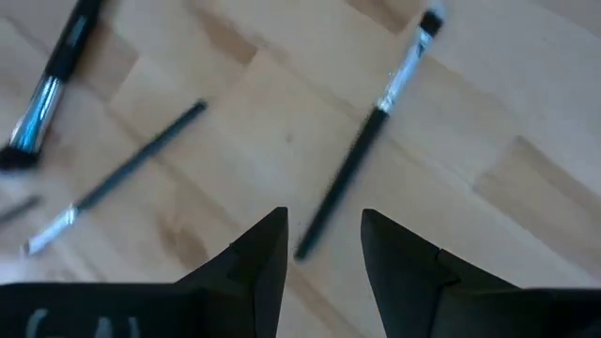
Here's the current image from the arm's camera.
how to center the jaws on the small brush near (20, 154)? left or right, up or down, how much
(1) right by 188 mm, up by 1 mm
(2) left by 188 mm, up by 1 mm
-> (2) left by 188 mm, up by 1 mm
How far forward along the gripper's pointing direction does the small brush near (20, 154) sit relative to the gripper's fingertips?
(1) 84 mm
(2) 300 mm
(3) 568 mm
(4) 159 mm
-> (1) 84 mm
